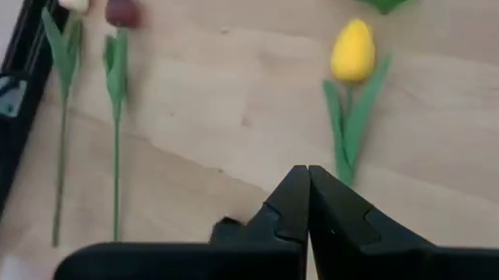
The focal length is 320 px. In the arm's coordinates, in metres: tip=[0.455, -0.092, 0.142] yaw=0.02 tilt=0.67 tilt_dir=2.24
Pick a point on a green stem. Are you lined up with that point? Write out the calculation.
Green stem: at (64, 101)
Where the gripper would land if lowered straight down: (378, 173)
Error right in the image ≈ -0.375 m
Error up in the image ≈ 0.086 m
Image right, in the arm's axes = (cos(yaw), sin(yaw)) = (cos(0.02), sin(0.02)) = (1.000, 0.020)
Image up, in the arm's axes = (-sin(yaw), cos(yaw)) = (-0.020, 1.000)
Move = error right × image right + error up × image up = -0.375 × (1.000, 0.020) + 0.086 × (-0.020, 1.000) = (-0.377, 0.078) m
Goal = tip + move = (0.455, -0.092) + (-0.377, 0.078) = (0.078, -0.014) m
Distance to move = √((-0.377)² + 0.078²) = 0.385 m
Lined up (within 0.02 m)? 0.385 ≥ 0.02, so no
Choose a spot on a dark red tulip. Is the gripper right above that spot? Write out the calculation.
Dark red tulip: at (123, 9)
Where the gripper would land if lowered straight down: (378, 173)
Error right in the image ≈ -0.264 m
Error up in the image ≈ 0.180 m
Image right, in the arm's axes = (cos(yaw), sin(yaw)) = (cos(0.02), sin(0.02)) = (1.000, 0.020)
Image up, in the arm's axes = (-sin(yaw), cos(yaw)) = (-0.020, 1.000)
Move = error right × image right + error up × image up = -0.264 × (1.000, 0.020) + 0.180 × (-0.020, 1.000) = (-0.268, 0.175) m
Goal = tip + move = (0.455, -0.092) + (-0.268, 0.175) = (0.187, 0.083) m
Distance to move = √((-0.268)² + 0.175²) = 0.320 m
Lined up (within 0.02 m)? 0.320 ≥ 0.02, so no
